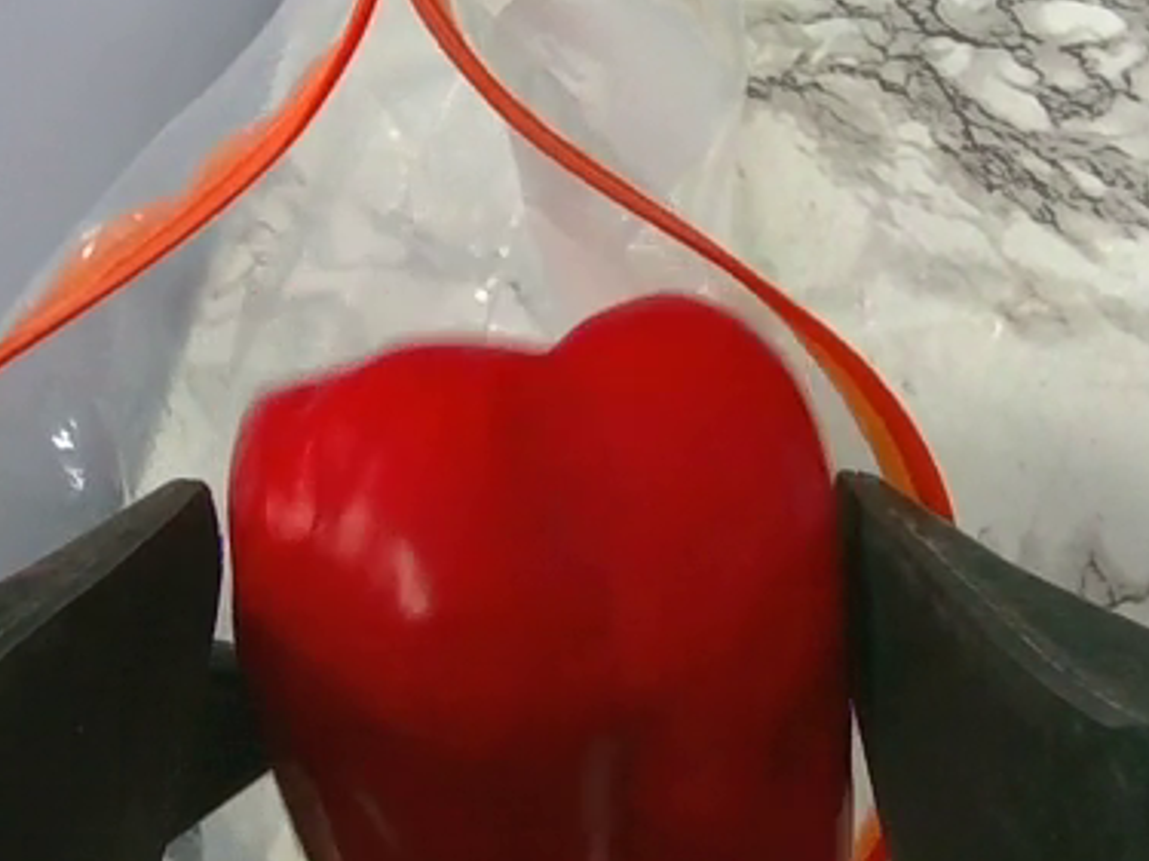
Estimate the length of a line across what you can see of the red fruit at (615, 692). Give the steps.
Actual size ≈ 6.4 cm
Endpoints: (263, 716), (844, 678)
Size in the image = √((844 - 263)² + (716 - 678)²) = 582 px
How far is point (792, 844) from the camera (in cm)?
13.0
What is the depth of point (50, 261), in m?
0.509
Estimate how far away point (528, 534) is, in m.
0.120
